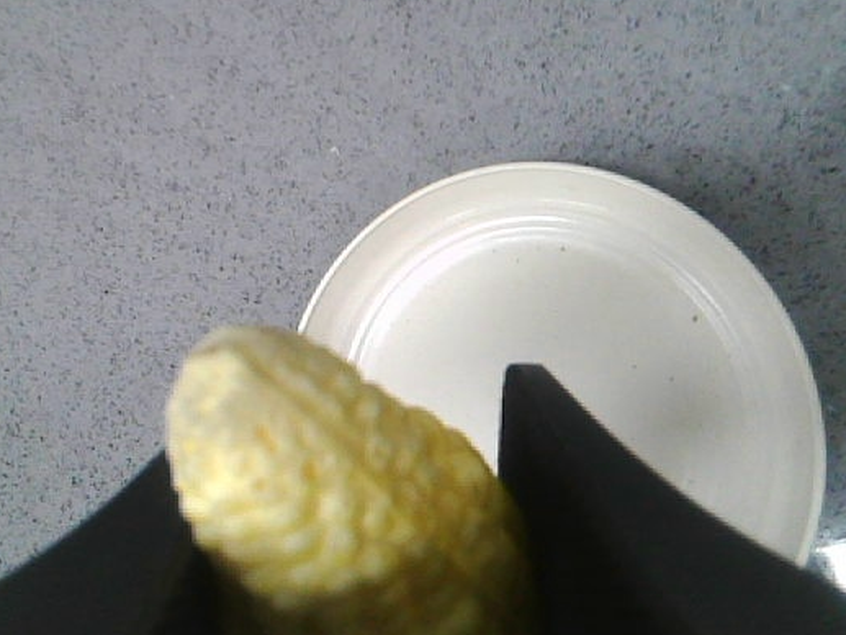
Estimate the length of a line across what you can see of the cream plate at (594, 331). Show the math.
True size: about 18.1 cm
Endpoints: (344, 251), (819, 404)
Size in pixels = sqrt((819 - 344)^2 + (404 - 251)^2) = 499 px
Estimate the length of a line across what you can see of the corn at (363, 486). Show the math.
True size: about 3.9 cm
Endpoints: (174, 486), (501, 486)
Size in pixels = 501 - 174 = 327 px
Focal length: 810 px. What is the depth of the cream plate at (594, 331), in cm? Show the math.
Depth = focal length * true size / size in pixels = 810 * 18.1 / 499 = 29.4 cm
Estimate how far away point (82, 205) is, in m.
0.443
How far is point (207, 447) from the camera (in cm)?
8.3
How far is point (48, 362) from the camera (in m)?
0.427
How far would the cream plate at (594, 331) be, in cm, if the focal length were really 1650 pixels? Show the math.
Depth = focal length * true size / size in pixels = 1650 * 18.1 / 499 = 59.8 cm
